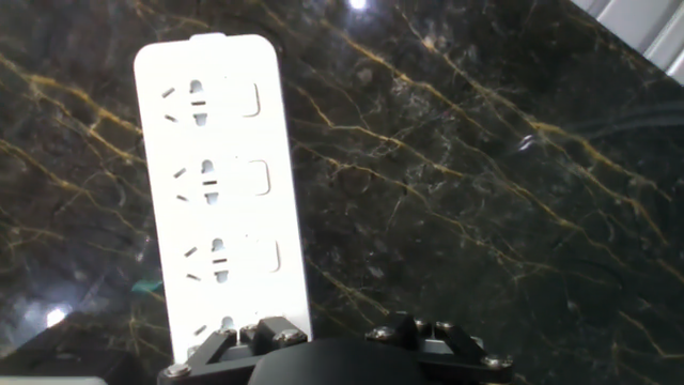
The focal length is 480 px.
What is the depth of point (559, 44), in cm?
29.7
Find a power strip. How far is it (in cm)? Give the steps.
Position in the image: (207, 76)
Edge pixels: (153, 203), (292, 184)
Span in the image = √((292 - 153)² + (203 - 184)²) = 140 px
Real span ≈ 6.8 cm
Depth = focal length × real span / span in the image = 480 × 6.8 / 140 = 23.3 cm
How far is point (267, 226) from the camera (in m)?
0.228
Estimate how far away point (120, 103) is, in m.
0.277
